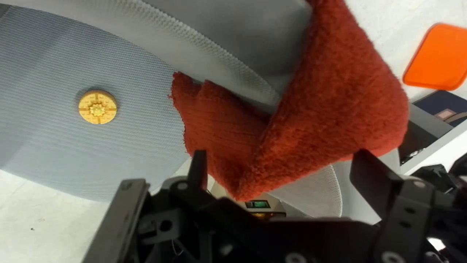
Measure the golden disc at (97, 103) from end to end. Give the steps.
Real size ≈ 7.7 cm
Opposite edges: (97, 90), (97, 124)
Apparent size = 124 − 90 = 34 px
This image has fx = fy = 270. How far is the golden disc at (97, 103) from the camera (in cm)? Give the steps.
Distance from the camera = focal length × real size ÷ apparent size = 270 × 7.7 ÷ 34 = 61.1 cm
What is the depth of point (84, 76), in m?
0.543
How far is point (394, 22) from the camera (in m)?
1.109
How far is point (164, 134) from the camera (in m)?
0.663
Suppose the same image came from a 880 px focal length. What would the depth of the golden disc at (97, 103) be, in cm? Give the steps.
Distance from the camera = focal length × real size ÷ apparent size = 880 × 7.7 ÷ 34 = 199.3 cm
